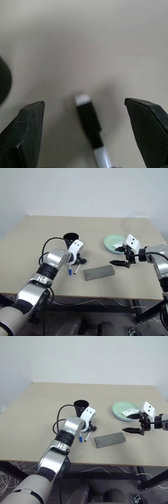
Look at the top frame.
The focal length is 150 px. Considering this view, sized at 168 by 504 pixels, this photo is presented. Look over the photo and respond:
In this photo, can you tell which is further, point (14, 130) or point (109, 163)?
point (109, 163)

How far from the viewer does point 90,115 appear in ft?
0.427

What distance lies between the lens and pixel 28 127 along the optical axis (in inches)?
2.59

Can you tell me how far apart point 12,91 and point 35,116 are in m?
0.076

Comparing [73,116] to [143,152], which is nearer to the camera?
[143,152]

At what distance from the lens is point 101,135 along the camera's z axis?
0.129 m

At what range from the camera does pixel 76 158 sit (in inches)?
4.85

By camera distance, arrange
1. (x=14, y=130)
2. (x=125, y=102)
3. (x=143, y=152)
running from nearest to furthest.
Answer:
(x=14, y=130), (x=143, y=152), (x=125, y=102)

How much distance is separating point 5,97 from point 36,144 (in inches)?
3.23

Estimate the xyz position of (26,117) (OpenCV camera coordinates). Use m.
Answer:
(-0.027, 0.016, 0.070)

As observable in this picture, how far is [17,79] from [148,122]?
119mm

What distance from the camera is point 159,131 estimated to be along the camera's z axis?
7.0 centimetres

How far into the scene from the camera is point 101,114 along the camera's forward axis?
0.134m

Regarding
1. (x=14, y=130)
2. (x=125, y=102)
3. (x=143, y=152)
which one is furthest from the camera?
(x=125, y=102)

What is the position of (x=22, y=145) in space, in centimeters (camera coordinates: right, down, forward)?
(-2.4, 2.4, 5.7)

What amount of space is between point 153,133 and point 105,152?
0.205 ft

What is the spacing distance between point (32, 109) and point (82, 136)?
66 mm

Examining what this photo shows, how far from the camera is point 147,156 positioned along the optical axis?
7.9 centimetres

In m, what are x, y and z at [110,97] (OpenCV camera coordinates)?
(0.023, 0.012, 0.138)

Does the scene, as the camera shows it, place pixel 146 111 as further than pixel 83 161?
No

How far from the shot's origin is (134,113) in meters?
0.095

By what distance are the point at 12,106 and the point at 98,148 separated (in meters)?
0.086

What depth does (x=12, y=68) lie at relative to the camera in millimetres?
147
